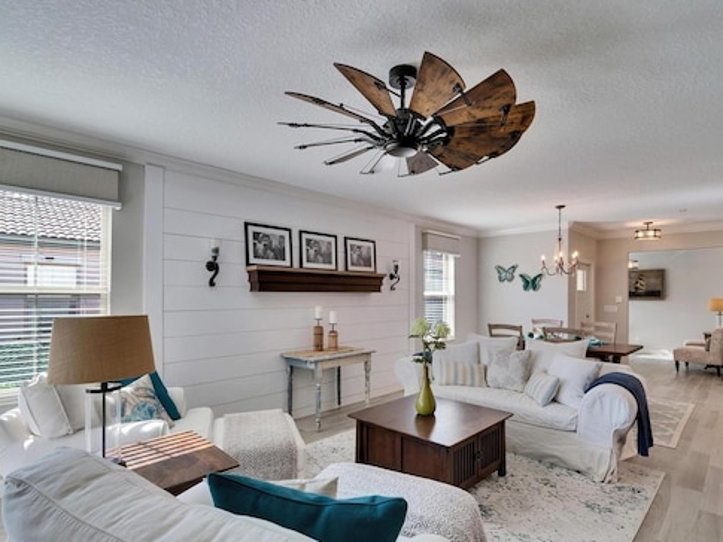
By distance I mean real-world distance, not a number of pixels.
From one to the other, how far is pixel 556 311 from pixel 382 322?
116 inches

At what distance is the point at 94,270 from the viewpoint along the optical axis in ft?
10.9

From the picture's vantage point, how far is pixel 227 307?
13.3ft

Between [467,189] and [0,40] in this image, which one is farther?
[467,189]

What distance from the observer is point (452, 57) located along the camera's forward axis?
2073mm

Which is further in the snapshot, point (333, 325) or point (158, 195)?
point (333, 325)

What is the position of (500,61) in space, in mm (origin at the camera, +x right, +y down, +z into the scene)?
(695, -1040, 2105)

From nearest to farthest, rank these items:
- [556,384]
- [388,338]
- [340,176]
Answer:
1. [556,384]
2. [340,176]
3. [388,338]

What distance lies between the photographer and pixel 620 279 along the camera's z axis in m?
7.39

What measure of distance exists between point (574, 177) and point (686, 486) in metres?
2.69

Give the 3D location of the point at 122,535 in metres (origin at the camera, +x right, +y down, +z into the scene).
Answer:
(-0.45, 0.50, 0.79)

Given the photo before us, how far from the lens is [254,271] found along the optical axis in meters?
4.14

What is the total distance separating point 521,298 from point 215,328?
16.4 ft

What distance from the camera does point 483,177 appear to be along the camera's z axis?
404cm

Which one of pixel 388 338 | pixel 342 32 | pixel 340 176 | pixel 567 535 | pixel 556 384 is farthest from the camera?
pixel 388 338

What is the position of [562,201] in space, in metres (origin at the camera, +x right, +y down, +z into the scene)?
(2.43, -0.82, 4.97)

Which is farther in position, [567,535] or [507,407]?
[507,407]

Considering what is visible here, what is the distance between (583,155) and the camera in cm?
336

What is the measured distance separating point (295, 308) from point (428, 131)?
2876mm

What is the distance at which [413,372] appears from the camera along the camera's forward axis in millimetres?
4200

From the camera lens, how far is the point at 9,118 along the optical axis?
290 cm

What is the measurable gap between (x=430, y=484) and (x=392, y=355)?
3.90m

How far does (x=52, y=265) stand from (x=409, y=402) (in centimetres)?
288
